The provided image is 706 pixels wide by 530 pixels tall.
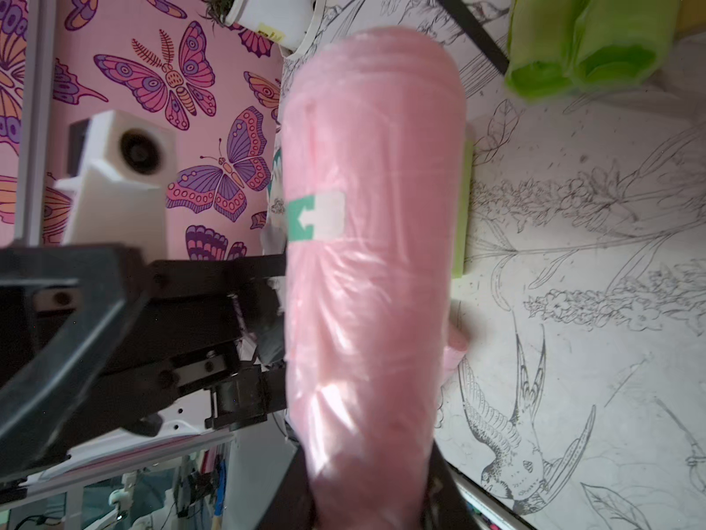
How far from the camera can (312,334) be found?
0.065m

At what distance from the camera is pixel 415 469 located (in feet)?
0.206

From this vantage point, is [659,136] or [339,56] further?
[659,136]

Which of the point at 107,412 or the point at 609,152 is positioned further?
the point at 609,152

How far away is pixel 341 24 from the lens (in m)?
0.506

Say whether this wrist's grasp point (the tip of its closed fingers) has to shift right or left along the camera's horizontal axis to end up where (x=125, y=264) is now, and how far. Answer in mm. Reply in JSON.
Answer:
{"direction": "left", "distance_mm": 61}

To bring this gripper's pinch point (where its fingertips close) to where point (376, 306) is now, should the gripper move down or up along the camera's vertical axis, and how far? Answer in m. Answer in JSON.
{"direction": "up", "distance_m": 0.041}

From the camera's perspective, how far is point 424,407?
0.208 ft

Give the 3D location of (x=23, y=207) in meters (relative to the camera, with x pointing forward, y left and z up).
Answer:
(0.516, 0.546, 0.089)

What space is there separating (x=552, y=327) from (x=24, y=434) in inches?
11.81

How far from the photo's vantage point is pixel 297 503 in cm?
6.3

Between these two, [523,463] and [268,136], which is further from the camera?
[268,136]

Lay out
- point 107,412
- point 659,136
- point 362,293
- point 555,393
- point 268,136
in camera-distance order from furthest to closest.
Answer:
point 268,136 > point 555,393 > point 659,136 > point 107,412 > point 362,293

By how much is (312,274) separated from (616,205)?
0.256 m

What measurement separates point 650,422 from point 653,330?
5.8 cm

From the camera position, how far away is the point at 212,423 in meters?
0.430

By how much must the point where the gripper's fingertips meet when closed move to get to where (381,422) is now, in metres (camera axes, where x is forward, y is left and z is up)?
(-0.037, -0.001, 0.020)

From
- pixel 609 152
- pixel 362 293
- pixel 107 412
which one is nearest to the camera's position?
pixel 362 293

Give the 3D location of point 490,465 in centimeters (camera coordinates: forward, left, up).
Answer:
(27.7, -13.0, -17.5)

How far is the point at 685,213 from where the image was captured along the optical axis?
0.606 feet

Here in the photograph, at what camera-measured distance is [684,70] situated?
0.187m

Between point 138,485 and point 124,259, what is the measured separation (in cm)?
143.0

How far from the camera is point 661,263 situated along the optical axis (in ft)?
0.632

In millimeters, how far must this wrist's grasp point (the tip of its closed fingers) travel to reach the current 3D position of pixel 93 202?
160

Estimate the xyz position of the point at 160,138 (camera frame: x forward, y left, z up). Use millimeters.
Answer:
(169, 106, 66)

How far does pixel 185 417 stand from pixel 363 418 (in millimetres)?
457

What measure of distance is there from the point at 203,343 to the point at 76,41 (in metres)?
0.677
